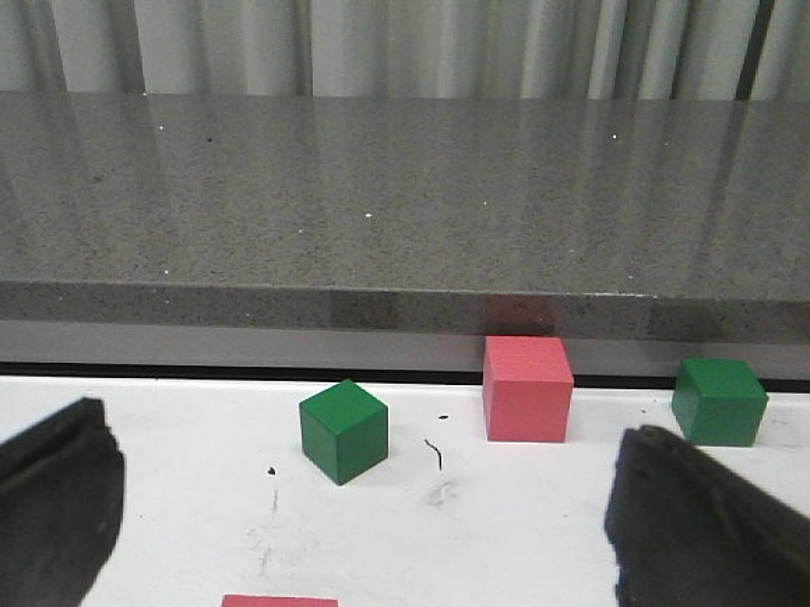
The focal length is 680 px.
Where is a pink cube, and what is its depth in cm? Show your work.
Position in the image: (528, 380)
Opposite edges: (528, 336), (528, 440)
Size in the image = 440 - 336 = 104 px
Actual size: about 8.1 cm
Distance from the camera = focal length * actual size / size in the image = 680 * 8.1 / 104 = 53.0 cm
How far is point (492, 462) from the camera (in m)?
0.515
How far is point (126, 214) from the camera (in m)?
0.688
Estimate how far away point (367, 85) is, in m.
1.123
